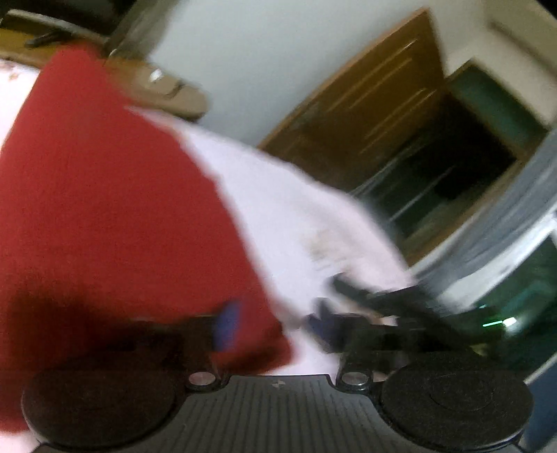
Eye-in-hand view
Can you tell how far the white floral bedsheet at (x=296, y=209) is from the camera? I need it in m. No need to be exact. Return JSON.
Answer:
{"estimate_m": 0.5}
